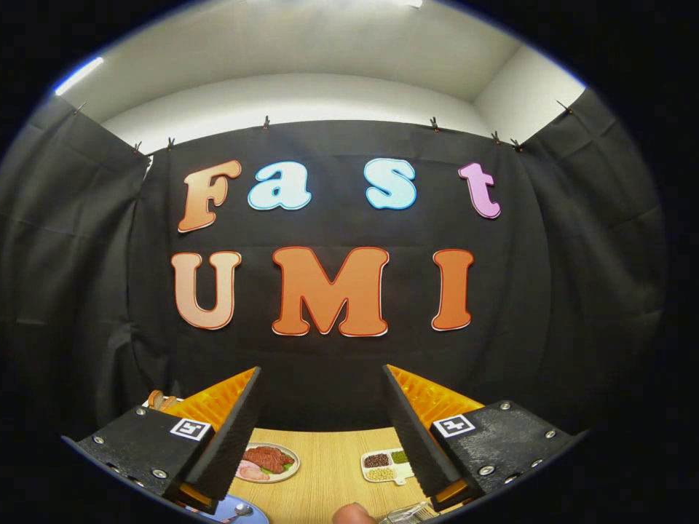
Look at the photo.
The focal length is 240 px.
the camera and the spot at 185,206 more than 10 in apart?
yep
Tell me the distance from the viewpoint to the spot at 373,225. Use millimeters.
755 mm
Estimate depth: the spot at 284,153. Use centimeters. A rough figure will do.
81 cm
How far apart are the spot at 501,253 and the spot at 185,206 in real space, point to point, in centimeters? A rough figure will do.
123 cm
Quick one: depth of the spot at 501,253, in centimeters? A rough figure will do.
76 cm
